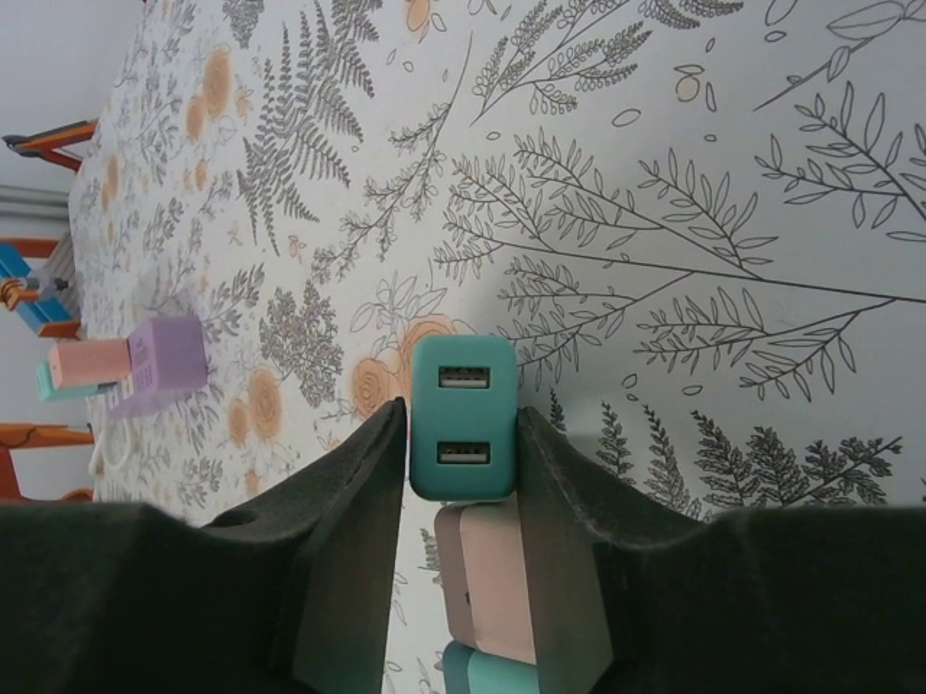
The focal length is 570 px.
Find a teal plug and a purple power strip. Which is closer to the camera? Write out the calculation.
Teal plug: at (465, 375), depth ≈ 13.7 cm
Purple power strip: at (165, 346), depth ≈ 36.3 cm
Comparison: 13.7 < 36.3
Closer to the camera: teal plug
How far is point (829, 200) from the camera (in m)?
0.114
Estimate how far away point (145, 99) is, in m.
0.442
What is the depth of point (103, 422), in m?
0.618
